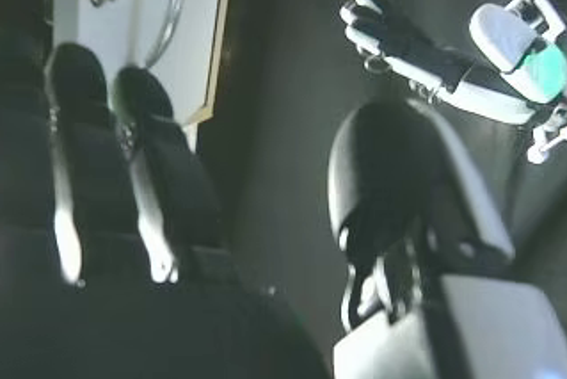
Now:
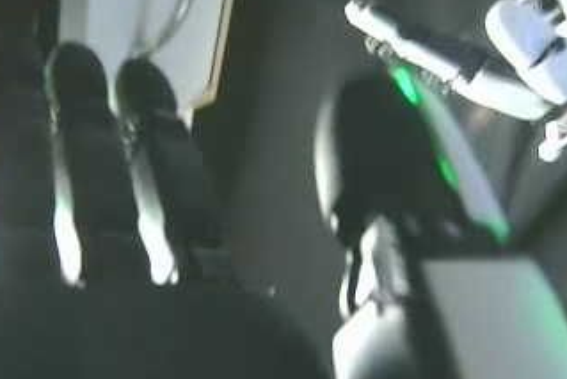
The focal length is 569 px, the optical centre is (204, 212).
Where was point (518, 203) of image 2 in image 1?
[520, 211]
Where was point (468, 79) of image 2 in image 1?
[452, 86]
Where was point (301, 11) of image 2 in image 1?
[298, 29]
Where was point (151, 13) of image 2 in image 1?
[140, 35]
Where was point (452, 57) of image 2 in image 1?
[434, 67]
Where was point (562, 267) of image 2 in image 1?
[565, 271]
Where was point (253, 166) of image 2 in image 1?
[257, 181]
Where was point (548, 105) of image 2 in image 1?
[532, 109]
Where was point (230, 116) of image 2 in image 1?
[233, 133]
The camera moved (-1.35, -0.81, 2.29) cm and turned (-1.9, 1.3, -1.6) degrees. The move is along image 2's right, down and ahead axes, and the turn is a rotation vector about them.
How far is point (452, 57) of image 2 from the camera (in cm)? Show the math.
In image 1: (434, 67)
Lens distortion: small
Corrected for the turn = (434, 67) rotated by (1.9, -1.3, 1.6) degrees = (425, 54)
Parallax in x = 425 − 452 = -27 px
Pixels from centre = 425 − 204 = 221 px
Depth = (focal length × move right − pixels from centre × move ahead) / parallax = (569 × (-1.35) − 221 × 2.29) / (-27) = (-768.15 − 506.09) / (-27) = -1274.24 / (-27) = 47.2 cm
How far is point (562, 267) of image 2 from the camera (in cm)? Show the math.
In image 1: (565, 271)
Lens distortion: too large to triangulate
Estimated depth ≈ 99.1 cm
